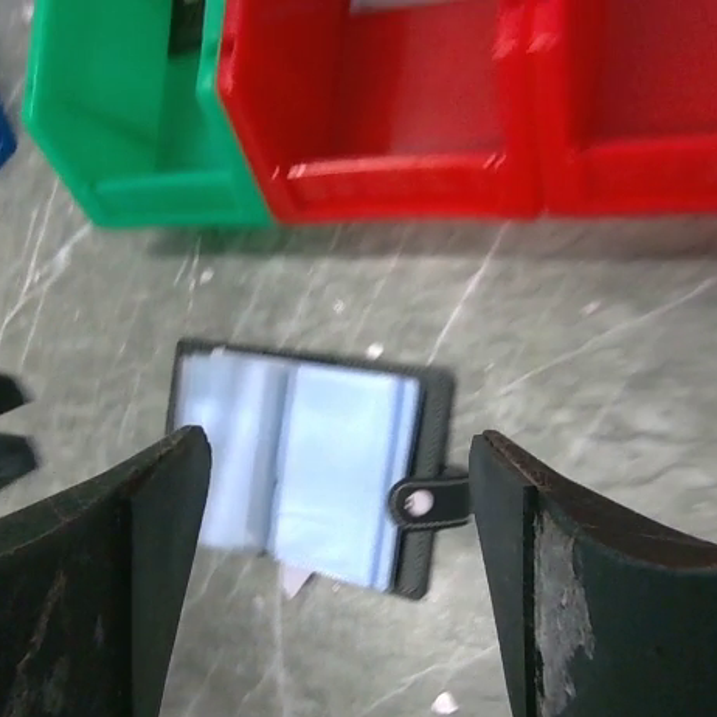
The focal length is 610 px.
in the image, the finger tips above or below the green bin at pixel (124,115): below
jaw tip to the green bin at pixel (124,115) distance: 10.6 in
